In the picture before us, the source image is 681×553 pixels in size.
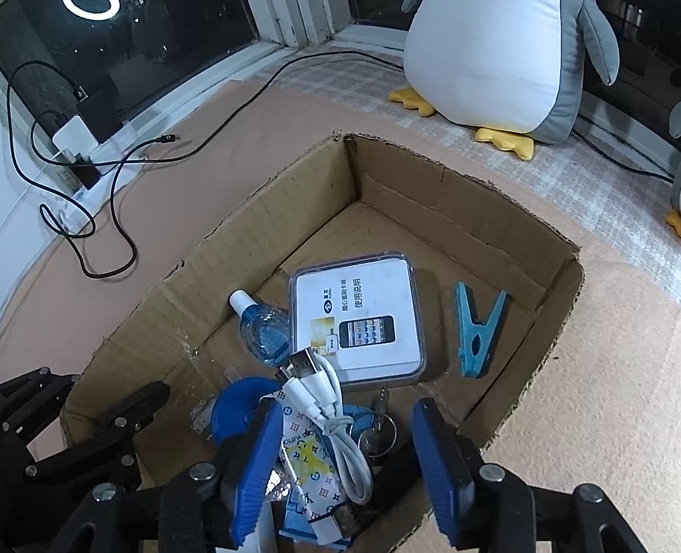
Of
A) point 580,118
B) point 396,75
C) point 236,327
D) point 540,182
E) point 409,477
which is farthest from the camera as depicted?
point 396,75

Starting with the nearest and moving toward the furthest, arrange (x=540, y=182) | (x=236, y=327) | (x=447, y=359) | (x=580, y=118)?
(x=447, y=359)
(x=236, y=327)
(x=540, y=182)
(x=580, y=118)

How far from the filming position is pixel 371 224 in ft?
0.786

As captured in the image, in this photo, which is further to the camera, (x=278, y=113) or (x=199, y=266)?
(x=278, y=113)

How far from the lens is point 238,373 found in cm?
20.0

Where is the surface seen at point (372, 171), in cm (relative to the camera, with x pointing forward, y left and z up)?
(22.5, -2.1, 7.2)

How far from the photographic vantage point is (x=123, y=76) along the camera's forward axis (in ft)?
1.175

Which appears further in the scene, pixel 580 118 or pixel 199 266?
pixel 580 118

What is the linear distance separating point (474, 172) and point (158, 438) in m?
0.310

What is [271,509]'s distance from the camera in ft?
0.486

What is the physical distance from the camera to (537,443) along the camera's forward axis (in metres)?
0.151

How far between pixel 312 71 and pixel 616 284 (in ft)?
1.443

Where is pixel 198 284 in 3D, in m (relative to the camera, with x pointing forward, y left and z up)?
(0.193, 0.085, -0.003)

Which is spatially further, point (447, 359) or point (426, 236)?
point (426, 236)

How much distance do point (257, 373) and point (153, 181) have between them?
279 millimetres

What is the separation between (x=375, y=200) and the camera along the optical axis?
0.796 feet

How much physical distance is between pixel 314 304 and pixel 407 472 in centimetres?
10.0

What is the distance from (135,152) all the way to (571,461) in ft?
1.717

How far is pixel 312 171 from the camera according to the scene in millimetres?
211

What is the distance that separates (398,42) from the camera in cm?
40.4

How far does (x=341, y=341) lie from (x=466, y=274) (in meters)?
0.094

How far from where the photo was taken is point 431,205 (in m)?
0.206

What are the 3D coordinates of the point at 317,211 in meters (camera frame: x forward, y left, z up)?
(0.235, 0.016, 0.045)
